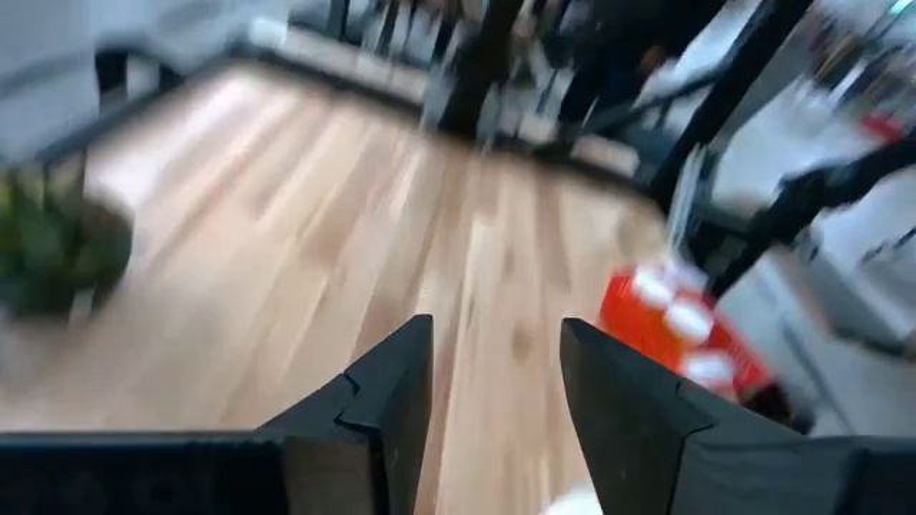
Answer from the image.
the plant at (65, 235) offset from gripper (L/R): 252 millimeters left
left or right the round white cap at (689, 316): Right
the plant at (65, 235) z distance from camera: 280 millimeters
distance from camera to the round white cap at (689, 316): 457 millimeters
